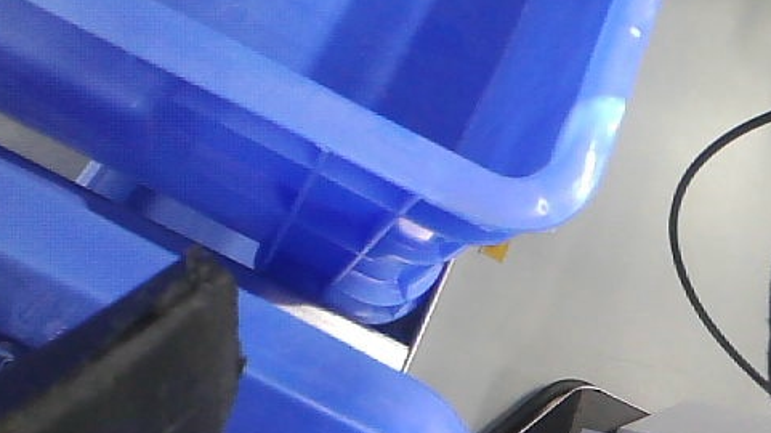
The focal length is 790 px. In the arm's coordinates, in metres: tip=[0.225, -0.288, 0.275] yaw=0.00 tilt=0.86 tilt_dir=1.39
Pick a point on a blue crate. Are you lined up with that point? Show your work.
Blue crate: at (560, 177)
Going straight down, the gripper lands at: (418, 421)
Error right in the picture ~ 0.034 m
Error up in the picture ~ 0.063 m
Picture right, in the arm's axes = (cos(yaw), sin(yaw)) = (cos(0.00), sin(0.00)) = (1.000, 0.000)
Picture up, in the arm's axes = (-sin(yaw), cos(yaw)) = (0.000, 1.000)
Move = error right * picture right + error up * picture up = 0.034 * (1.000, 0.000) + 0.063 * (0.000, 1.000) = (0.034, 0.063) m
Target = tip + move = (0.225, -0.288) + (0.034, 0.063) = (0.259, -0.225) m
Length of the move = sqrt(0.034**2 + 0.063**2) = 0.072 m
Lined up (within 0.02 m)? 0.072 >= 0.02, so no
